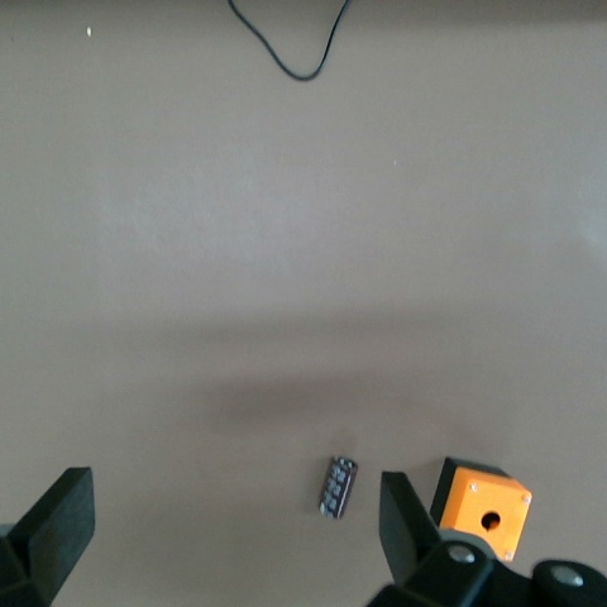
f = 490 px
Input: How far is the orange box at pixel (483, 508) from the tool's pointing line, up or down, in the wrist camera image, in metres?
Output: Nudge it 0.194 metres down.
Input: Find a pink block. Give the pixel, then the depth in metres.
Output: I'd need a view that shows the pink block, and this one doesn't.
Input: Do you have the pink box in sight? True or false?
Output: False
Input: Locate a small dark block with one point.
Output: (339, 487)
